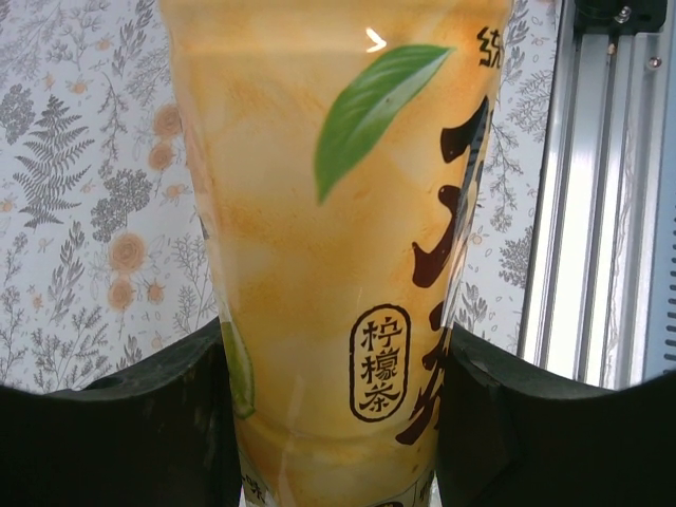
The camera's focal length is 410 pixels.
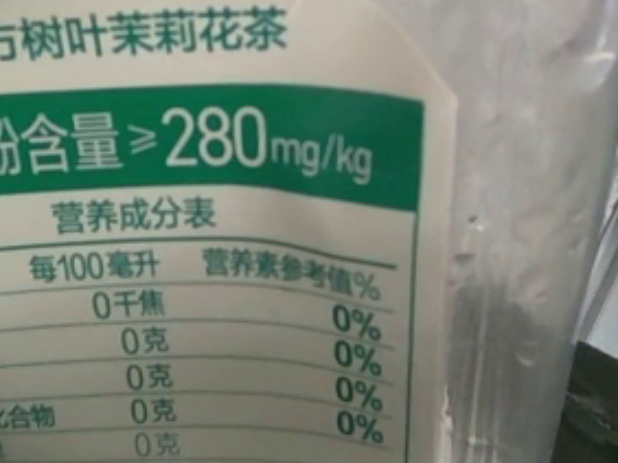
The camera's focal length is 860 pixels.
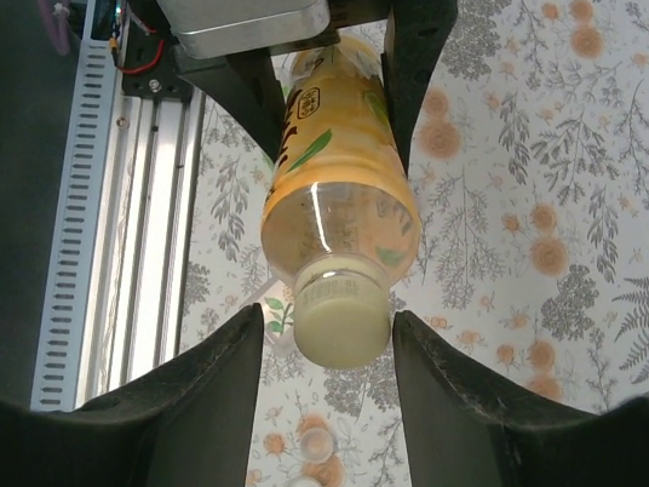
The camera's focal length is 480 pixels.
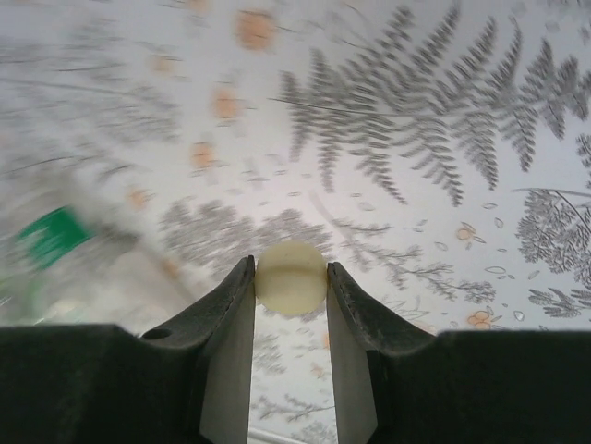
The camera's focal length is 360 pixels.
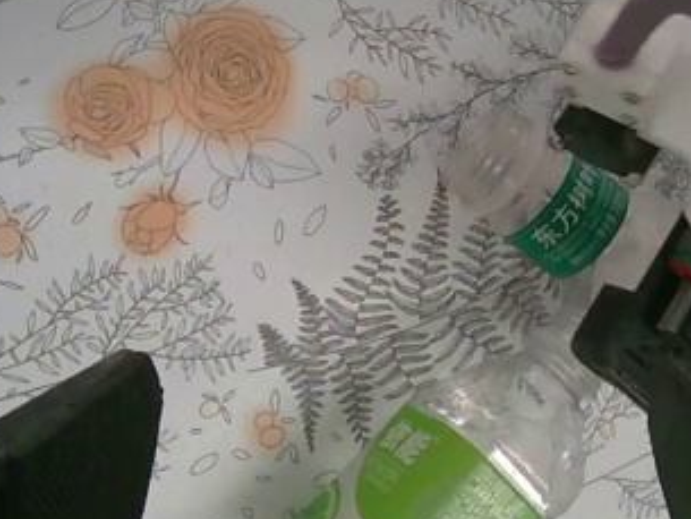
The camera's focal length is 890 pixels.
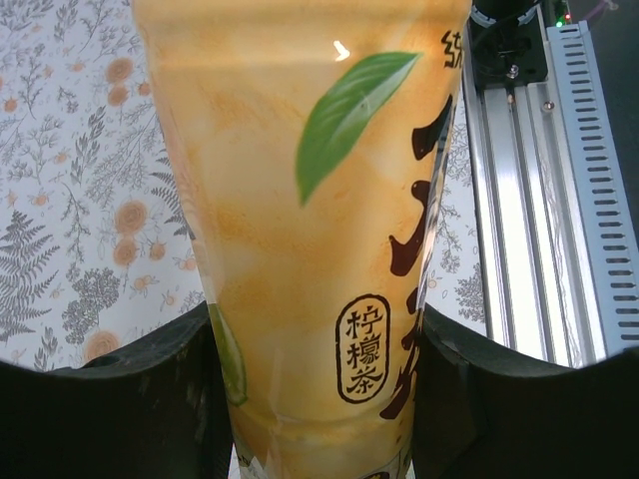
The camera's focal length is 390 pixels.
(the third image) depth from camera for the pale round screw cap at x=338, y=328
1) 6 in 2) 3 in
1)
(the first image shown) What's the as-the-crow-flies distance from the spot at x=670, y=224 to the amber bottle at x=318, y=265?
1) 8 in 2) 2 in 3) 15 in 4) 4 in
3)
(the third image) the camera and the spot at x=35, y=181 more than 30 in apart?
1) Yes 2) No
2)
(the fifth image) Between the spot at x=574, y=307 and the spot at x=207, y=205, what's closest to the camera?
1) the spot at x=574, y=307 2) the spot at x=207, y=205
2)
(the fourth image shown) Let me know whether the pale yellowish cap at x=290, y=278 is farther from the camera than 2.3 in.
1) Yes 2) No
1)
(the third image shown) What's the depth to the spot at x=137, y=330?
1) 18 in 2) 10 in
1)
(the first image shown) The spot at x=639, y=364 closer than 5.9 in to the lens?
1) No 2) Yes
1)
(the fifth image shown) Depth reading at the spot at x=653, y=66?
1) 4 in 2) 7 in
2)
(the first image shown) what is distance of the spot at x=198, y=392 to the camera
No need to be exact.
3 in
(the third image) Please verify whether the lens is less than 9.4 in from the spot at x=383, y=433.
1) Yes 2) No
2)
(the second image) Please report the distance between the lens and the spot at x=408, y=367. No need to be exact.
3 in
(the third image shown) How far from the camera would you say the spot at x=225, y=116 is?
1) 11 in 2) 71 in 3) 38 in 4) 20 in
4)
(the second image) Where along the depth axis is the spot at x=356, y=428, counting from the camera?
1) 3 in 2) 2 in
1)
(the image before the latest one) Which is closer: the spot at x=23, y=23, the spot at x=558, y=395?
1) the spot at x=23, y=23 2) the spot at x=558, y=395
1)
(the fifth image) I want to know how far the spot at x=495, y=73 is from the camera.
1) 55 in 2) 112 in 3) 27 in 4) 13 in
4)
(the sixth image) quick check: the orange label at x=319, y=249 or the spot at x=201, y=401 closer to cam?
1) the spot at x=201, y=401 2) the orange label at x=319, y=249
2)
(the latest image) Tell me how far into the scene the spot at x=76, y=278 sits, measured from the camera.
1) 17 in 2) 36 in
1)
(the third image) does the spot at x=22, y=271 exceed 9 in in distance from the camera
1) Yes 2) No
1)
